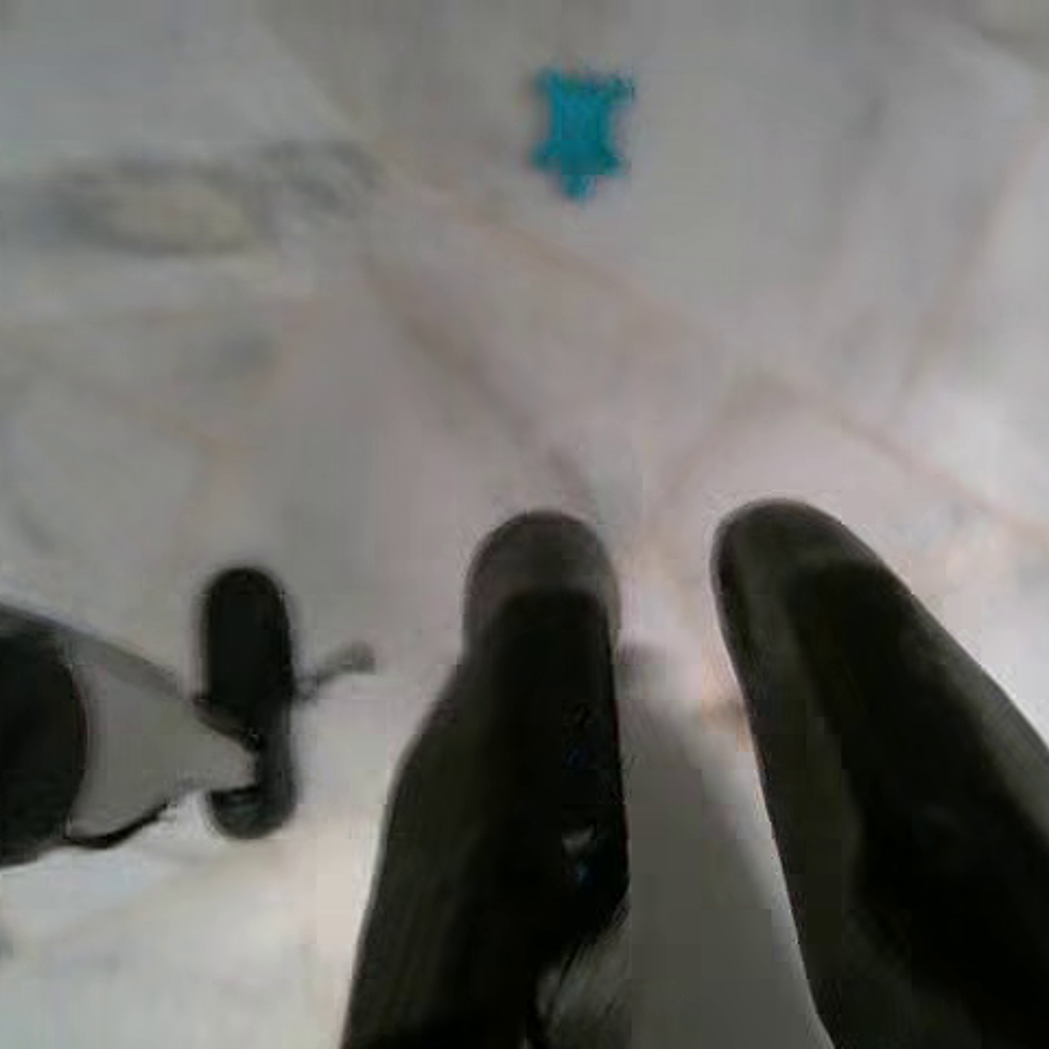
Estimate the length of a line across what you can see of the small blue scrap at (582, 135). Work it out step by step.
Real size ≈ 9.0 cm
Opposite edges: (578, 200), (587, 73)
Apparent size = sqrt((587 - 578)^2 + (200 - 73)^2) = 127 px
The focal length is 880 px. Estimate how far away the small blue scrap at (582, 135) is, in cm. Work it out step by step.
Distance = focal length * real size / apparent size = 880 * 9.0 / 127 = 62.4 cm
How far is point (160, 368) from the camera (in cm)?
65.2
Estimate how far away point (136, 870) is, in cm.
65.3
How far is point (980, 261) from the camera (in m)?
0.634
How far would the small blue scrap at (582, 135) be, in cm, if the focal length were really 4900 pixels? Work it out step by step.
Distance = focal length * real size / apparent size = 4900 * 9.0 / 127 = 347.2 cm
